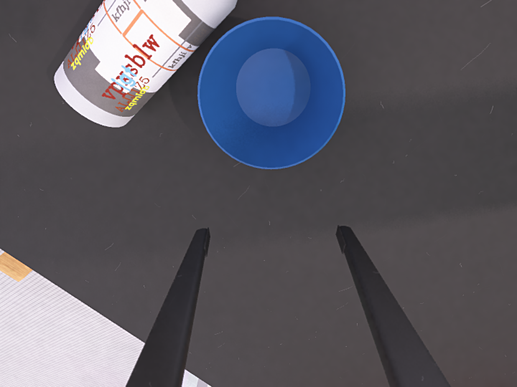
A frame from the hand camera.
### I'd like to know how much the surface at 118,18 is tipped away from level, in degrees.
18°

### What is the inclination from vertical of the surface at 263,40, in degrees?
24°

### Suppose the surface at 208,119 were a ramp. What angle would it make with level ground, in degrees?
71°

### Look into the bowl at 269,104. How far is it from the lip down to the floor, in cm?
4.9 cm

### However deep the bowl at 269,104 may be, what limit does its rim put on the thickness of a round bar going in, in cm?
10.8 cm

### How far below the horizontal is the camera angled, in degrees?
57°

